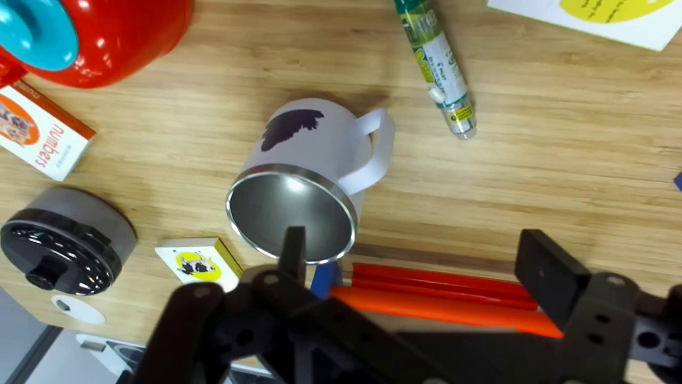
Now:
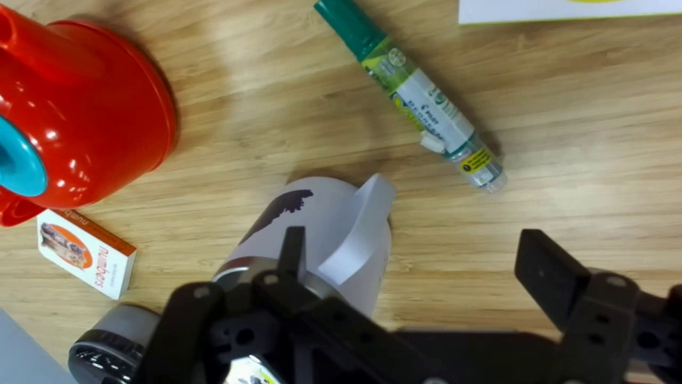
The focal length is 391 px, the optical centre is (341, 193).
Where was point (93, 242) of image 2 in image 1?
[46, 120]
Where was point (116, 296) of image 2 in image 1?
[60, 178]
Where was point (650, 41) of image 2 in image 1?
[599, 53]
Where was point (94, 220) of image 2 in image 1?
[47, 95]
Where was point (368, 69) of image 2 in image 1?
[405, 22]
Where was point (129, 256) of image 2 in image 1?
[89, 140]
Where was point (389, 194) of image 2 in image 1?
[393, 128]
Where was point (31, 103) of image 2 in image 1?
out of view
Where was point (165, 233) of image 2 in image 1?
[138, 123]
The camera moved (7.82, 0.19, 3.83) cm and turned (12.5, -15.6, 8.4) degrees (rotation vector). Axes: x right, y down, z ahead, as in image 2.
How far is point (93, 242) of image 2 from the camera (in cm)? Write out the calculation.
Same point in image 1: (46, 120)
Lens distortion: small
Corrected for the turn = (46, 120) rotated by (-12.5, 15.6, -8.4) degrees = (188, 241)
Shift in x = 188 - 93 = 95 px
Pixels from centre = 188 - 341 = -153 px
Depth = (focal length × move right - pixels from centre × move ahead) / shift = (391 × 7.82 - (-153) × 3.83) / 95 = (3057.62 - (-585.99)) / 95 = 3643.61 / 95 = 38.4 cm
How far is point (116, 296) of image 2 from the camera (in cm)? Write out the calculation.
Same point in image 1: (60, 178)
Lens distortion: small
Corrected for the turn = (60, 178) rotated by (-12.5, 15.6, -8.4) degrees = (200, 290)
Shift in x = 200 - 116 = 84 px
Pixels from centre = 200 - 341 = -141 px
Depth = (focal length × move right - pixels from centre × move ahead) / shift = (391 × 7.82 - (-141) × 3.83) / 84 = (3057.62 - (-540.03)) / 84 = 3597.65 / 84 = 42.8 cm
